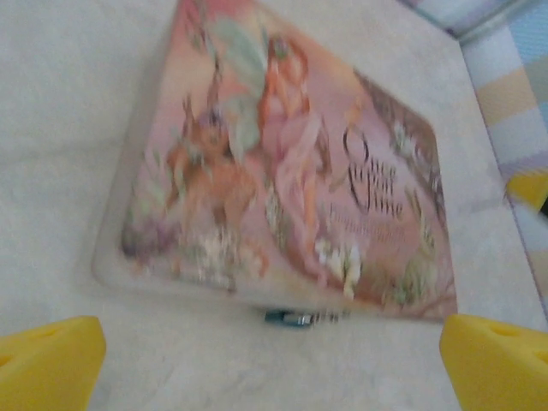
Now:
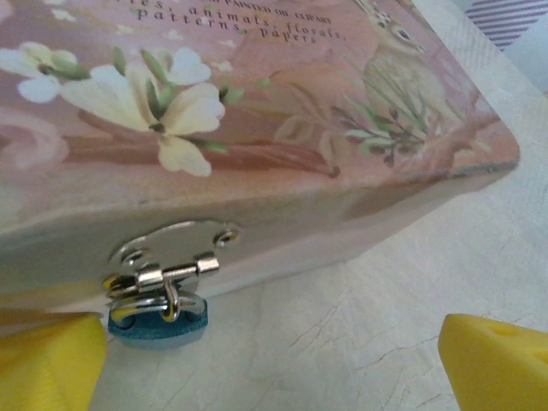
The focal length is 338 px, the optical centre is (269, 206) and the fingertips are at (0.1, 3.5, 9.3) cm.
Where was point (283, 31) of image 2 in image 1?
[385, 237]
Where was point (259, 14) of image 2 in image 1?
[379, 228]
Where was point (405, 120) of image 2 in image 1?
[413, 290]
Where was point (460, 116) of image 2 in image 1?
[435, 294]
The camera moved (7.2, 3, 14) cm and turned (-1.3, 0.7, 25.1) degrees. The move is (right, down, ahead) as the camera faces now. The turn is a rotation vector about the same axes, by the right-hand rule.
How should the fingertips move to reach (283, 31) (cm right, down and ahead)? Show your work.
Same point in image 1: (385, 237)
Lens distortion: small
With the camera's turn undone = (385, 237) rotated by (1.3, -0.7, -25.1) degrees = (381, 178)
Disparity in y = 178 - 31 = 147 px
Pixels from centre = 178 - 206 = -28 px
Depth = (focal length × move down - pixels from centre × move ahead) / disparity = (338 × 3 - (-28) × 14) / 147 = (1014 - (-392)) / 147 = 1406 / 147 = 9.6 cm
Right of the camera = (x - centre x) × depth / focal length = (283 - 269) × 9.6 / 338 = 0.4 cm
Down from the camera = (y - centre y) × depth / focal length = (31 - 206) × 9.6 / 338 = -5.0 cm
Offset = (right, down, depth) - fingertips = (0.4, -5.0, 9.6) - (0.1, 3.5, 9.3) = (0.3, -8.5, 0.3) cm
Would the fingertips close on that exact spot? no
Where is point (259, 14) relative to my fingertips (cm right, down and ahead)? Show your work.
Same point in image 1: (379, 228)
Lens distortion: small
With the camera's turn undone = (379, 228) rotated by (1.3, -0.7, -25.1) degrees = (372, 173)
Disparity in y = 173 - 14 = 159 px
Pixels from centre = 173 - 206 = -33 px
Depth = (focal length × move down - pixels from centre × move ahead) / disparity = (338 × 3 - (-33) × 14) / 159 = (1014 - (-462)) / 159 = 1476 / 159 = 9.3 cm
Right of the camera = (x - centre x) × depth / focal length = (259 - 269) × 9.3 / 338 = -0.3 cm
Down from the camera = (y - centre y) × depth / focal length = (14 - 206) × 9.3 / 338 = -5.3 cm
Offset = (right, down, depth) - fingertips = (-0.3, -5.3, 9.3) - (0.1, 3.5, 9.3) = (-0.4, -8.8, 0.0) cm
Would the fingertips close on that exact spot? no
